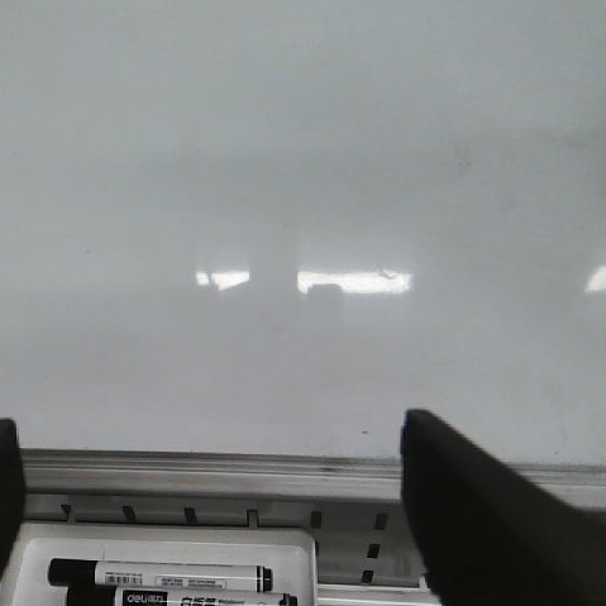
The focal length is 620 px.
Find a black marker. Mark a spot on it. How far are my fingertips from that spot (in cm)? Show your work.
Where the fingertips would meet: at (217, 457), depth ≈ 11.7 cm
Black marker: at (84, 573), depth ≈ 40.0 cm
Ahead = object depth - fingertip depth = 40.0 - 11.7 = 28.3 cm
Right of the fingertips ≈ -8.4 cm
Down from the fingertips ≈ 15.1 cm
Straight-line distance = √(ahead² + right² + down²) = √(28.3² + (-8.4)² + 15.1²) = 33.2 cm
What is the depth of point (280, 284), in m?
0.268
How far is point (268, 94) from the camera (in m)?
0.260
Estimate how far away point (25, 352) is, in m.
0.282
